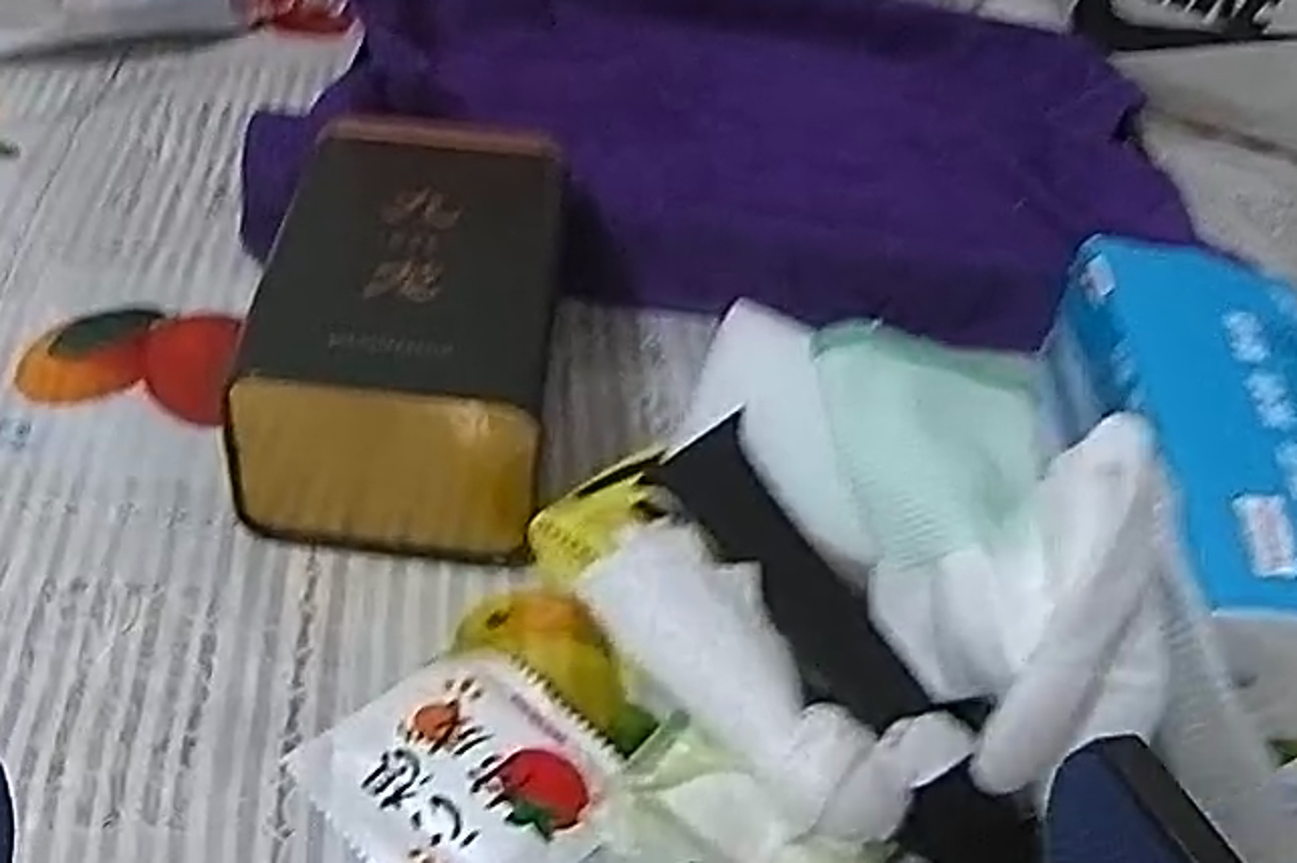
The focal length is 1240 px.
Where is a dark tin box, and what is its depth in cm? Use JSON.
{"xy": [404, 333], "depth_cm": 30.7}
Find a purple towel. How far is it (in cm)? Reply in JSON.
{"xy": [757, 142], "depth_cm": 49.7}
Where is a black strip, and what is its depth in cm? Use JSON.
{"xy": [797, 585], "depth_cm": 28.0}
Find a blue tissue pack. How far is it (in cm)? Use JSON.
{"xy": [1241, 464], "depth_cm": 30.3}
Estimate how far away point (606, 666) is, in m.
0.316
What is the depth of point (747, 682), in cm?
25.0
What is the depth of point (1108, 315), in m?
0.357
